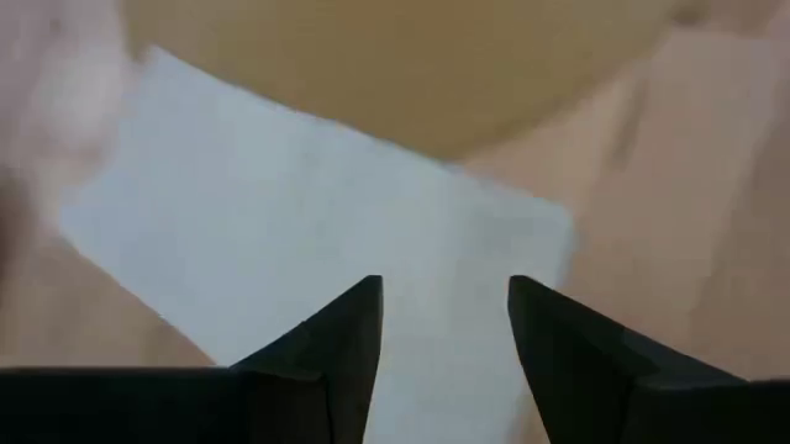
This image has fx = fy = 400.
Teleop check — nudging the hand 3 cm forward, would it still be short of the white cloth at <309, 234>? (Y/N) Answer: Y
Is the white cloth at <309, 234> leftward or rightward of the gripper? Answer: Left
